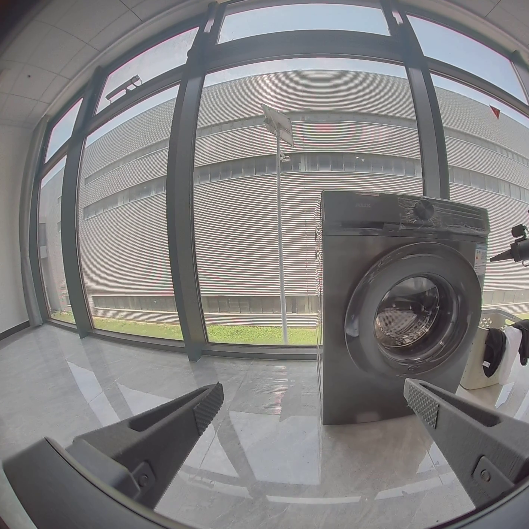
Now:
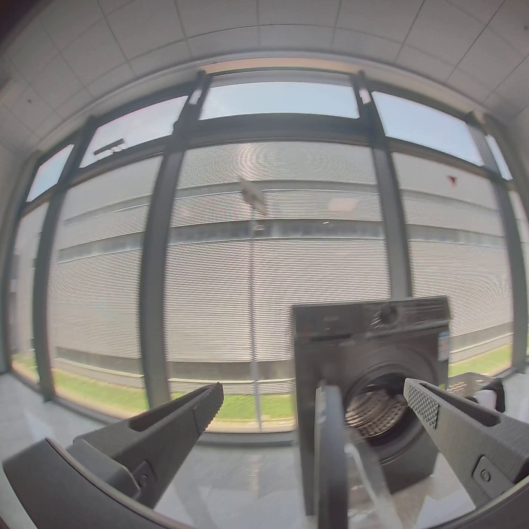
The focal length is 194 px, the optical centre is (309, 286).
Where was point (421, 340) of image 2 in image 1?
[457, 245]
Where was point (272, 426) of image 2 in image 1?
[298, 345]
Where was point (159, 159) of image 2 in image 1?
[177, 88]
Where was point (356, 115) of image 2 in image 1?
[388, 33]
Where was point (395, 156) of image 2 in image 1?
[433, 78]
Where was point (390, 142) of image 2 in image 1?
[428, 62]
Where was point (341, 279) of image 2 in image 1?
hidden
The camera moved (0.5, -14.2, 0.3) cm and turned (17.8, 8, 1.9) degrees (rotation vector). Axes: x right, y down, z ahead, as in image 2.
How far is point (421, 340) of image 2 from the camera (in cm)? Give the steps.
In image 1: (457, 245)
Lens distortion: too large to triangulate
Depth by eye ~ 58.5 cm
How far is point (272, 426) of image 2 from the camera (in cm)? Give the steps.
In image 1: (298, 345)
Lens distortion: too large to triangulate
Depth by eye ~ 101.1 cm
